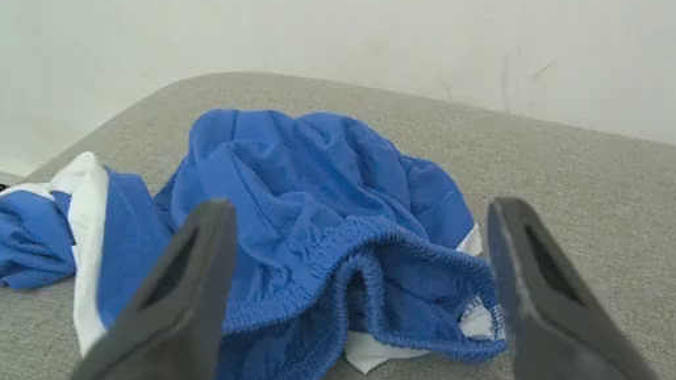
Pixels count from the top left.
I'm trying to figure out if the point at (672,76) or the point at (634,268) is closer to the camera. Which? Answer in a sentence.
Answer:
In the depth comparison of the point at (672,76) and the point at (634,268), the closer one is the point at (634,268).
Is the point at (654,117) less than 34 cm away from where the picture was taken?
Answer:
no
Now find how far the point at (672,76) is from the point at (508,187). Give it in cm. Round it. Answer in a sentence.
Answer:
As the crow flies, the point at (508,187) to the point at (672,76) is 32 cm.
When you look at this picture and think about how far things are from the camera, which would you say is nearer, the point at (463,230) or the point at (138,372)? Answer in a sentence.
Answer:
Of the two, the point at (463,230) and the point at (138,372), the one nearest the camera is the point at (138,372).
